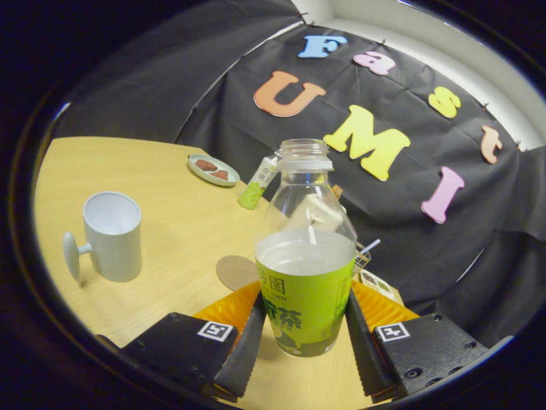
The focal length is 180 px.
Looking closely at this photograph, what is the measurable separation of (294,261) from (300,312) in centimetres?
4.0

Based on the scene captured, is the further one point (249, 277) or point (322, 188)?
point (249, 277)

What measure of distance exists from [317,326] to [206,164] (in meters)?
0.711

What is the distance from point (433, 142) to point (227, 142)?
0.958 meters

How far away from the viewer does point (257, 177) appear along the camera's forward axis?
523 millimetres

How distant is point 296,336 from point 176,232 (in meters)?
0.306

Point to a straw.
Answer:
(372,246)

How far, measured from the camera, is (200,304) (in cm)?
20.4

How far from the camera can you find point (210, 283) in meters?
0.252

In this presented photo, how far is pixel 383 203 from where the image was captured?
2.086 ft

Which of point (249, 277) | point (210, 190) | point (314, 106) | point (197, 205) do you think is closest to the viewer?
point (249, 277)

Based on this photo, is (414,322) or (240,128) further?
(240,128)

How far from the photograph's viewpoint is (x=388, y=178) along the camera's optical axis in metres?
0.625

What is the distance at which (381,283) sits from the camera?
505 millimetres

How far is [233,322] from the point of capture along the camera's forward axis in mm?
82

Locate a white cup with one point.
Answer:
[112, 236]

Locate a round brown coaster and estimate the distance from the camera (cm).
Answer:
(236, 272), 30.7 cm

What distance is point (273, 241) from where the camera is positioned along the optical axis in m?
0.096

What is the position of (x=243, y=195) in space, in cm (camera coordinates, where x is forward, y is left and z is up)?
(56.9, 9.2, 3.3)

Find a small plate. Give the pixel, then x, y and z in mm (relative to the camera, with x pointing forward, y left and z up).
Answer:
(214, 169), at (686, 234, 156)

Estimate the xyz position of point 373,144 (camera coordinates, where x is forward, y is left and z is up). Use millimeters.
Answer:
(630, -400, 290)

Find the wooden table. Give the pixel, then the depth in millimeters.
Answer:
(177, 227), 332 millimeters
